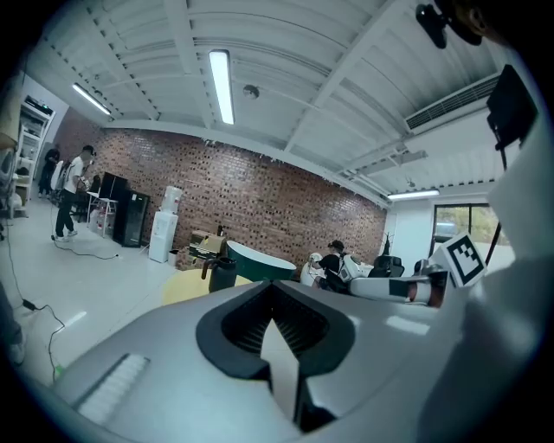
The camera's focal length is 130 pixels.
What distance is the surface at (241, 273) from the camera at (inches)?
72.3 in
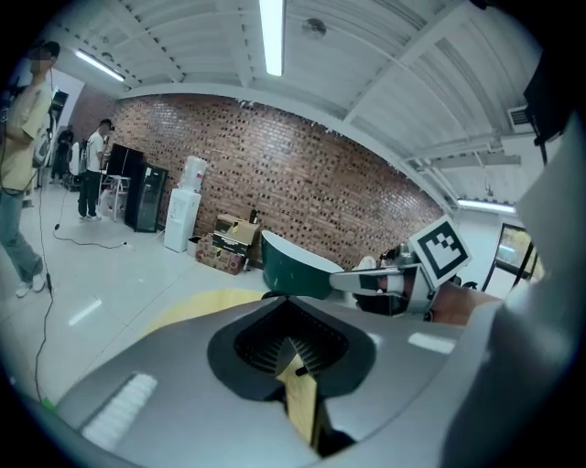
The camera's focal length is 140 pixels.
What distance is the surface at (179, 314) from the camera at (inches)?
12.0 in
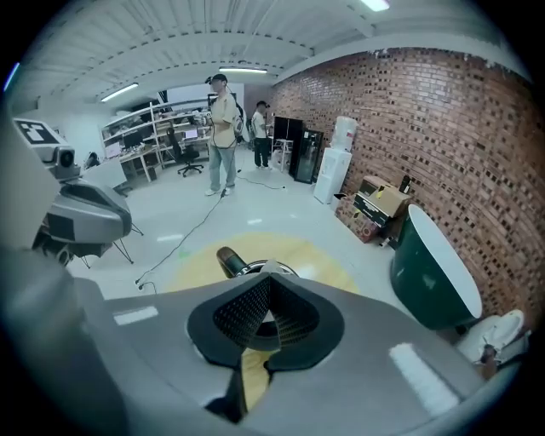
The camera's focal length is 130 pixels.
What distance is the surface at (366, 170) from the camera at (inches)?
60.1 in
